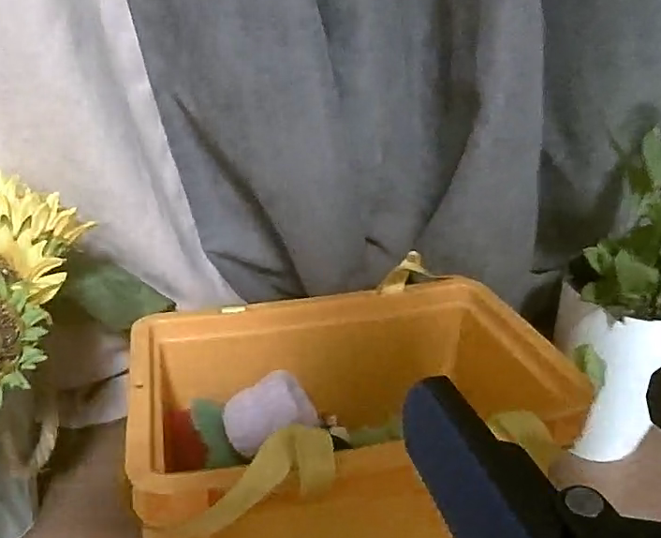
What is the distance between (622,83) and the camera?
0.458 m

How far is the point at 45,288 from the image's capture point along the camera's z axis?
29.4 centimetres

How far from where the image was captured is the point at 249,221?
0.518 m

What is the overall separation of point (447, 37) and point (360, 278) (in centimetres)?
22.5

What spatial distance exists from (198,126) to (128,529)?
13.32 inches

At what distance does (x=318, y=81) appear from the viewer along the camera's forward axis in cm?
40.8

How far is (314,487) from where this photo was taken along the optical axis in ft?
0.914

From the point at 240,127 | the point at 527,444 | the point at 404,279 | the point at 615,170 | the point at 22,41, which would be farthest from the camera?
the point at 615,170

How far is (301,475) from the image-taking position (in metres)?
0.276

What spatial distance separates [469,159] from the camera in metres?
0.455

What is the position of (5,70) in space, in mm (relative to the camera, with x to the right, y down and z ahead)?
(-231, -144, 350)

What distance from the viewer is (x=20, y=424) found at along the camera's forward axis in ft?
1.057

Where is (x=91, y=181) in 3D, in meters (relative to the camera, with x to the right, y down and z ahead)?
(-0.178, -0.065, 0.401)

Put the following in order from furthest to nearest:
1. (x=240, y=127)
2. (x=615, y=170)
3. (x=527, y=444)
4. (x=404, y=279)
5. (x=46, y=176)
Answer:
1. (x=615, y=170)
2. (x=404, y=279)
3. (x=240, y=127)
4. (x=46, y=176)
5. (x=527, y=444)

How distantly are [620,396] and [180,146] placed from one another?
444 mm

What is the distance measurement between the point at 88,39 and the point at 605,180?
0.492 metres

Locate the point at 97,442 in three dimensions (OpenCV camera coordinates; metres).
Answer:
(-0.206, 0.166, 0.485)

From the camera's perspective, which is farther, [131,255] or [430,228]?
[430,228]

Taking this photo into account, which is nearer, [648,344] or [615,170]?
[648,344]

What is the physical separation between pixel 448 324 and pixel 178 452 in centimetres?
24.4

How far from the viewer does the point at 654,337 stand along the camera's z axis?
40.5 centimetres

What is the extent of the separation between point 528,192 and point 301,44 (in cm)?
23.6

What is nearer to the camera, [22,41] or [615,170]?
[22,41]
